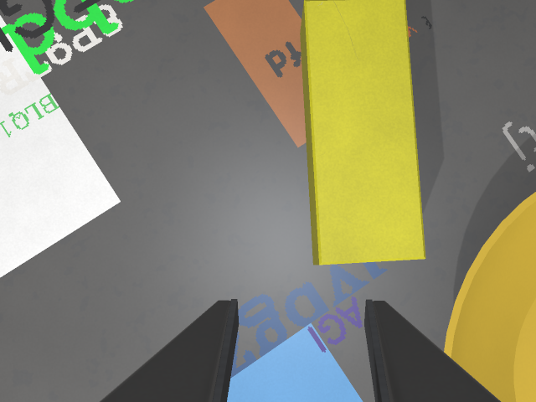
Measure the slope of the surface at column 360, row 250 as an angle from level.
0 degrees

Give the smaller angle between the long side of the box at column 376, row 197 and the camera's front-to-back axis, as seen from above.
2 degrees

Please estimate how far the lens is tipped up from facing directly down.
6 degrees

